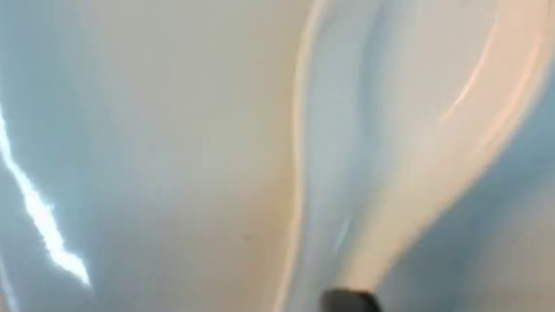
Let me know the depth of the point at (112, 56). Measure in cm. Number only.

17.4

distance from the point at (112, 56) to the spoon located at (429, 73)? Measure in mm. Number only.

62

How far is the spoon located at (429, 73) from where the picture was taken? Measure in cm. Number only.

17.2

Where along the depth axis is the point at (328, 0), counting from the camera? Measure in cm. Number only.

16.9

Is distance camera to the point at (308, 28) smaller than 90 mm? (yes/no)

no

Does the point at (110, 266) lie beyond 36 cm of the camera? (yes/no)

no

